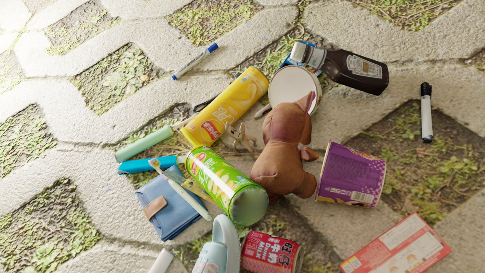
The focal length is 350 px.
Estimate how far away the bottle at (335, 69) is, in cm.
69.5
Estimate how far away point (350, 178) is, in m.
0.541
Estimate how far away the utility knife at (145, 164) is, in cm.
76.5
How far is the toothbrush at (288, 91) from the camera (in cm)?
76.5
